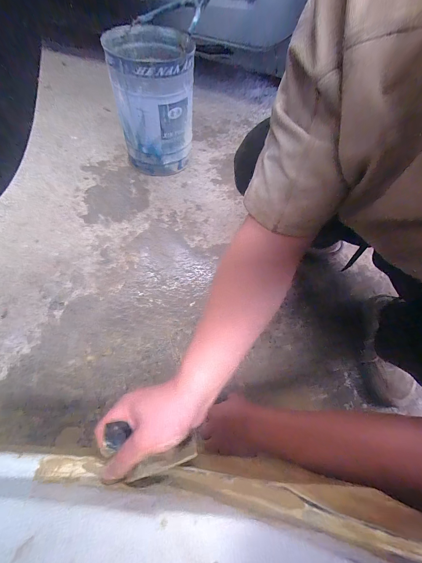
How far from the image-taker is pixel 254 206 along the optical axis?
0.30 m

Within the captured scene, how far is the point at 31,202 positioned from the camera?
0.78 metres

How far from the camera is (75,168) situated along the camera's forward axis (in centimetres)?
86.6

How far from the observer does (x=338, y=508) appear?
156 mm

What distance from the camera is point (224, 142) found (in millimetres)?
1048

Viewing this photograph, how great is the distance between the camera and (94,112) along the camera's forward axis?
1043 millimetres

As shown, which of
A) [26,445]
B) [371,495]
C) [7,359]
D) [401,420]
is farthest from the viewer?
[7,359]

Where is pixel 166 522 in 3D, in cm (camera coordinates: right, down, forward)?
(-3.7, 19.5, 19.0)

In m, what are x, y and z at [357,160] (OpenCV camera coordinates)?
(0.135, -0.112, 0.210)

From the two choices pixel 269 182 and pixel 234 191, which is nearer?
pixel 269 182

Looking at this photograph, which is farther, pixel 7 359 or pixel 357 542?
pixel 7 359

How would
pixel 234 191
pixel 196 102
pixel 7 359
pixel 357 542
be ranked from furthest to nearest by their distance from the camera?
pixel 196 102 > pixel 234 191 > pixel 7 359 > pixel 357 542

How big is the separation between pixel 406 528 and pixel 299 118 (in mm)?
318

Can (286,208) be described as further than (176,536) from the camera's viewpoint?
Yes

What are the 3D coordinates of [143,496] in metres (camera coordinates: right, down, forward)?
(-0.066, 0.208, 0.225)

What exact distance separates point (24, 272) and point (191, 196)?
0.60 metres

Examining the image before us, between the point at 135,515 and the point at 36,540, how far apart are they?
0.09 metres

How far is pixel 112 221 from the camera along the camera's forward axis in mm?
773

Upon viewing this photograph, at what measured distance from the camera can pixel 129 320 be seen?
623 millimetres

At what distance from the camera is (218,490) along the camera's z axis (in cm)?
21.5

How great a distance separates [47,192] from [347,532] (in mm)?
1073

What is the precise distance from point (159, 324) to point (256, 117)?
1.19 metres

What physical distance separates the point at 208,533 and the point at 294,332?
54.2cm
